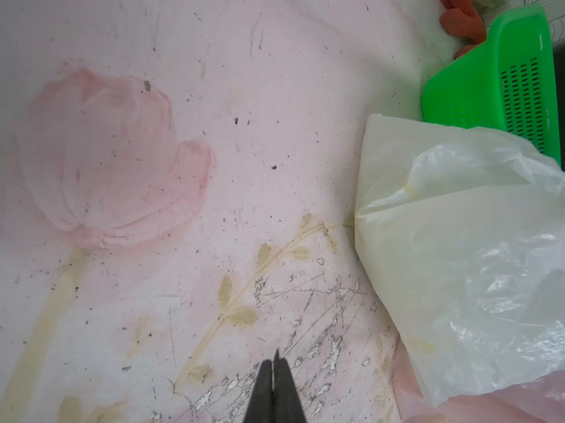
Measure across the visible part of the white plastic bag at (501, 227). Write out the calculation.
Physical span: about 21.5 cm
Opposite edges: (480, 393), (513, 136)
Apparent span = sqrt((513 - 480)^2 + (393 - 136)^2) = 259 px
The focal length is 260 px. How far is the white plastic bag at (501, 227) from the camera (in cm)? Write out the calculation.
Depth = focal length * physical span / apparent span = 260 * 21.5 / 259 = 21.6 cm
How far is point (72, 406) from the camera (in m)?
0.160
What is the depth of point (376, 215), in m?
0.246
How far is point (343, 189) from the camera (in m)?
0.290
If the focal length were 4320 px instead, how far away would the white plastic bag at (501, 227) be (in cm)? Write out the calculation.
Depth = focal length * physical span / apparent span = 4320 * 21.5 / 259 = 358.6 cm
